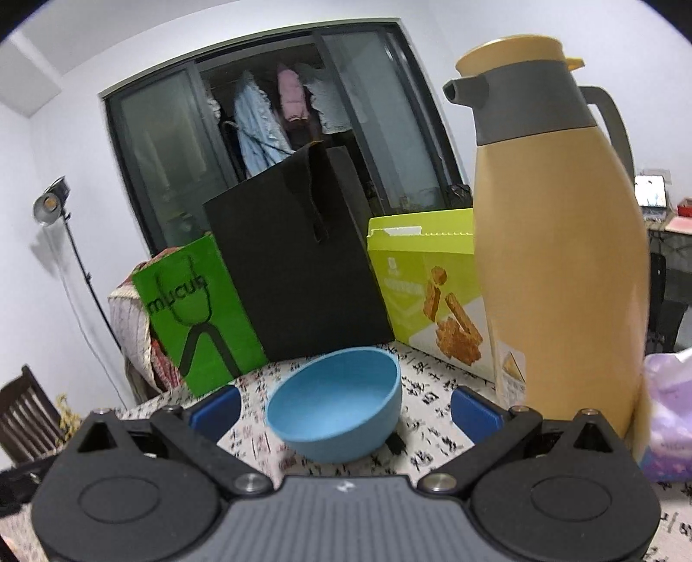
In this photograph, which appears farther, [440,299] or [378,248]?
[378,248]

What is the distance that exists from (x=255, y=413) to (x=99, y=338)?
1712mm

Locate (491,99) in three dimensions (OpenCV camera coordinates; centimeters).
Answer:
(8.6, -12.7, 14.6)

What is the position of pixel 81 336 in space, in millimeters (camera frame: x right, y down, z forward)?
(-1612, 148, 1457)

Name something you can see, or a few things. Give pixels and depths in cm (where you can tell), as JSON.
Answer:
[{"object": "tall yellow thermos jug", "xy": [559, 242], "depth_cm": 14.9}, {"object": "purple packet", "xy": [668, 415]}]

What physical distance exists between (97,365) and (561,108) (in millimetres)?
2211

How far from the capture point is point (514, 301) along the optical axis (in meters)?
0.185

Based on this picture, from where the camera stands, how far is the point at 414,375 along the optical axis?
417 millimetres

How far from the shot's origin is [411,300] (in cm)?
42.3

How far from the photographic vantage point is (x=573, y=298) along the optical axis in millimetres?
155

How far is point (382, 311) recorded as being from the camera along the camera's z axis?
50.5 cm

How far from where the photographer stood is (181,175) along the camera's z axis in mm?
1756

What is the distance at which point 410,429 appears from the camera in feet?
1.081

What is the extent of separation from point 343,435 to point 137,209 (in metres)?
2.051

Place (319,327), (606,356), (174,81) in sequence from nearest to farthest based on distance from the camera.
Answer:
(606,356) < (319,327) < (174,81)

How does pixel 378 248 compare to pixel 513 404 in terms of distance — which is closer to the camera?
pixel 513 404

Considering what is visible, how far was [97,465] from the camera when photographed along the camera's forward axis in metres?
0.049

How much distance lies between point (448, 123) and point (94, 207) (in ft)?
8.656
